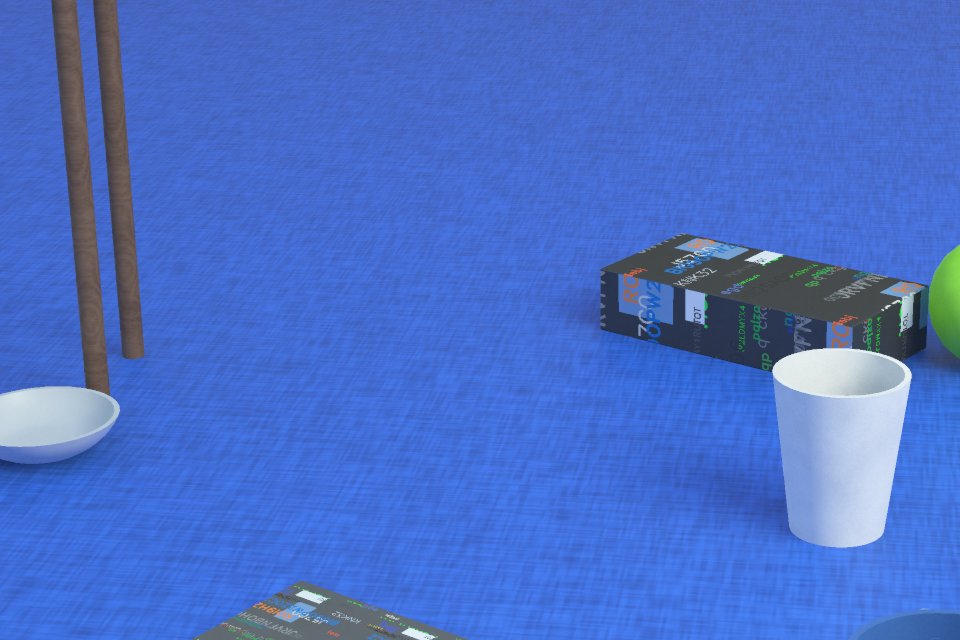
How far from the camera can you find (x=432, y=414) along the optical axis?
127.8cm

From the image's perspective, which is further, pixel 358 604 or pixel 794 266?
pixel 794 266

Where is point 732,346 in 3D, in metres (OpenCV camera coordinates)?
(0.150, 0.016, 1.339)

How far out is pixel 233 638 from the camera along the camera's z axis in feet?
3.285

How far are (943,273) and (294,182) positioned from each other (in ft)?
1.945

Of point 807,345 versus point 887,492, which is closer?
point 887,492

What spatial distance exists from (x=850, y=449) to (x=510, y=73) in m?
1.015

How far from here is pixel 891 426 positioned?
108.3cm

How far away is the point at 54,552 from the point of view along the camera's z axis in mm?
1119

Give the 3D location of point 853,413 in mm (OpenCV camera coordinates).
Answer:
(178, 44, 1070)

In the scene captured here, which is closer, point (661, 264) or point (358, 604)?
point (358, 604)

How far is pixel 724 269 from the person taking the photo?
138.0 centimetres

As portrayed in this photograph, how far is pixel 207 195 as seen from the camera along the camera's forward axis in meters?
1.699

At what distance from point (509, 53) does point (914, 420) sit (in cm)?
94.0

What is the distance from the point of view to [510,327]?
1410 mm

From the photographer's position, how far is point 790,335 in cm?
131.0

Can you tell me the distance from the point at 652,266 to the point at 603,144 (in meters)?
0.432

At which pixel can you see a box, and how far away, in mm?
[757,303], 1321 mm
